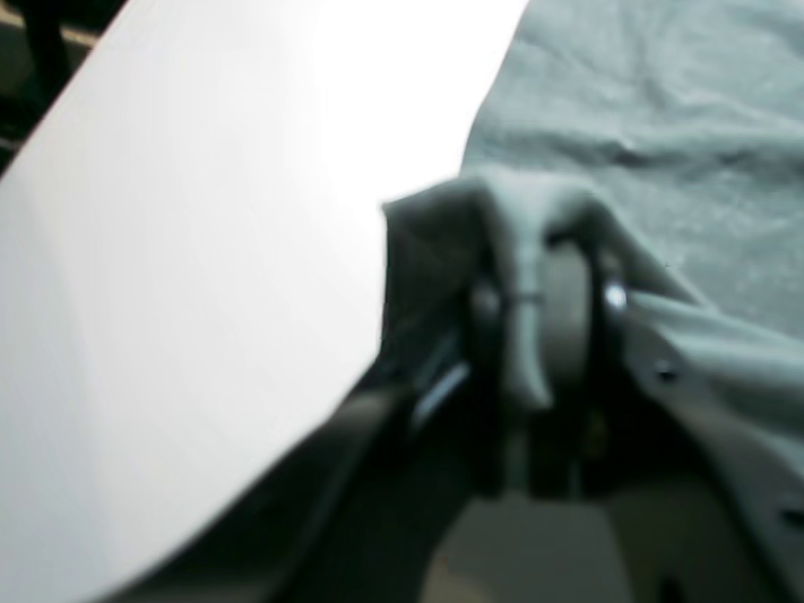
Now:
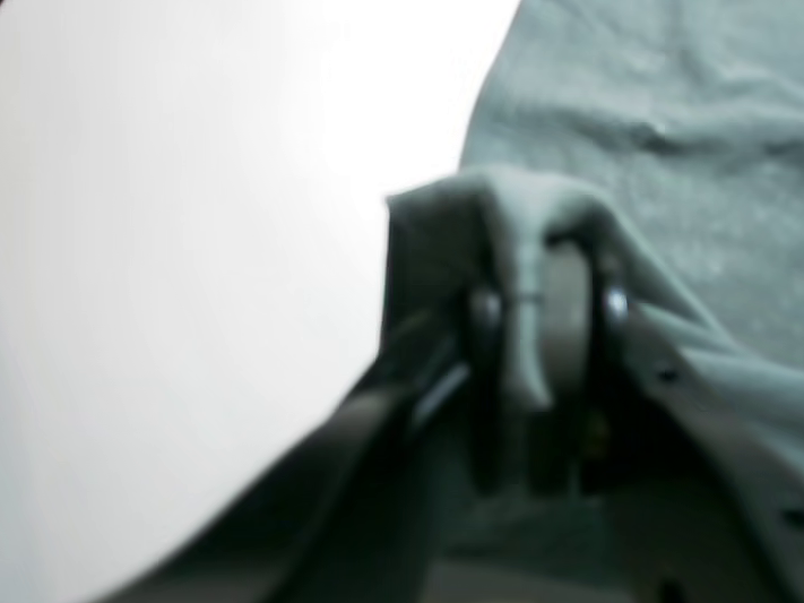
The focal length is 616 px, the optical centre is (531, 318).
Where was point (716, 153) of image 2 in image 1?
[677, 164]
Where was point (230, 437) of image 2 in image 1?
[260, 408]
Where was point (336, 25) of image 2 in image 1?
[352, 72]
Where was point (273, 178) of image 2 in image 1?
[298, 196]
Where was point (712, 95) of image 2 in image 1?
[673, 117]
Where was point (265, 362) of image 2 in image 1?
[291, 346]
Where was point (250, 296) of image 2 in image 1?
[279, 293]
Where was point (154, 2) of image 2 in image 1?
[201, 59]
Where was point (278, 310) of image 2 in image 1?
[302, 303]
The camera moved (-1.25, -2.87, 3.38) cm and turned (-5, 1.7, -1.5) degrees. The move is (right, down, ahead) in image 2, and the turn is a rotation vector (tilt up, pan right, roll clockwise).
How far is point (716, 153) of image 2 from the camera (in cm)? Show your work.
Same point in image 1: (677, 164)
Lens distortion: small
Without the rotation = (677, 164) rotated by (5, -1.7, 1.5) degrees = (666, 110)
Disparity in x = 666 - 716 = -50 px
Pixels from centre = 666 - 531 = 135 px
Depth = (focal length · move right - pixels from centre · move ahead) / disparity = (616 · (-1.25) - 135 · 3.38) / (-50) = (-770 - 456.3) / (-50) = -1226.3 / (-50) = 24.5 cm
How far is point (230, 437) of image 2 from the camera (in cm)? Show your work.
Same point in image 1: (260, 408)
Lens distortion: small
Without the rotation = (260, 408) rotated by (5, -1.7, 1.5) degrees = (239, 347)
Disparity in y = 347 - 437 = -90 px
Pixels from centre = 347 - 318 = 29 px
Depth = (focal length · move down - pixels from centre · move ahead) / disparity = (616 · (-2.87) - 29 · 3.38) / (-90) = (-1767.92 - 98.02) / (-90) = -1865.94 / (-90) = 20.7 cm
